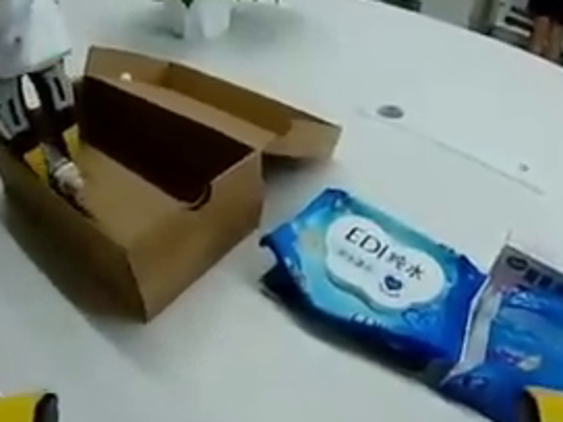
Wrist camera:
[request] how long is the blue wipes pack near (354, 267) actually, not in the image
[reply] Around 17.4 centimeters, longest side.
